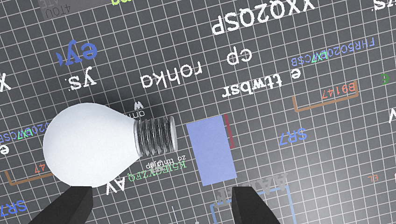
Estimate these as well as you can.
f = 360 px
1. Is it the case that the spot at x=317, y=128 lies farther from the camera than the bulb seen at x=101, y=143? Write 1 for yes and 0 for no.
1
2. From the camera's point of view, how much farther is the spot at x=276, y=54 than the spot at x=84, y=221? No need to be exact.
around 148 mm
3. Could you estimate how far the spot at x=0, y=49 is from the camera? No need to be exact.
around 256 mm
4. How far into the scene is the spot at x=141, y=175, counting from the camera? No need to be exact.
around 281 mm
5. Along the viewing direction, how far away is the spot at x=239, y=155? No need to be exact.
around 280 mm
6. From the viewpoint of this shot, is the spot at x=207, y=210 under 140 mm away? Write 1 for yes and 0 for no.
0
